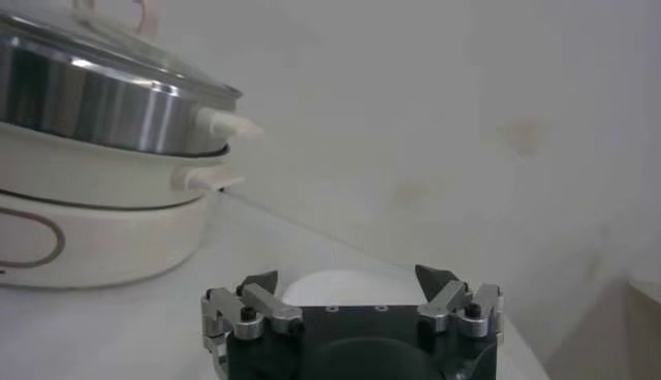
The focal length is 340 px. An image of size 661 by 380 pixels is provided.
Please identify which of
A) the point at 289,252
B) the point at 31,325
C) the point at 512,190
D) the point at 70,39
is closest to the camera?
the point at 70,39

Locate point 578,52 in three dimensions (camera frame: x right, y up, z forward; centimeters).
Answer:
(41.4, 24.2, 56.6)

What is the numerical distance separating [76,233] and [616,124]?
78.3 cm

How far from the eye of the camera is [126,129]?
0.933 feet

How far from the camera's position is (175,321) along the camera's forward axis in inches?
13.18

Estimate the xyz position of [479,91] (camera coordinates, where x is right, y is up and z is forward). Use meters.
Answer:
(0.261, 0.186, 0.602)

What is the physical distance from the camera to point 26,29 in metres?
0.23

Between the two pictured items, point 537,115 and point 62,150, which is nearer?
point 62,150

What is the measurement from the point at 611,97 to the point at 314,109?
51.7cm

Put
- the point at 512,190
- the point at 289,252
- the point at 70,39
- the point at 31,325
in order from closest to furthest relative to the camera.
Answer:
the point at 70,39
the point at 31,325
the point at 289,252
the point at 512,190

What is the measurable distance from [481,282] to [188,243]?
554mm

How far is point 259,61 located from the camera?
0.67m

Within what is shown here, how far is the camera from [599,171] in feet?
1.97

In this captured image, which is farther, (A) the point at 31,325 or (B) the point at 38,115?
(A) the point at 31,325

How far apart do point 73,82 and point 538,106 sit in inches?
25.80

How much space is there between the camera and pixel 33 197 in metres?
0.27

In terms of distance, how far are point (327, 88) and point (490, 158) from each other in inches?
12.91

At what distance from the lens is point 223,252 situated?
49.2 cm

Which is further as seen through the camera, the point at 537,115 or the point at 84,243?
the point at 537,115

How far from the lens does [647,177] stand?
0.59 m

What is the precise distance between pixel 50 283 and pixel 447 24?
656 mm

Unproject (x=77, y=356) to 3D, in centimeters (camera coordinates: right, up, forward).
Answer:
(-20.1, -12.6, 26.5)

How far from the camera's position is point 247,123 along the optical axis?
37.4cm
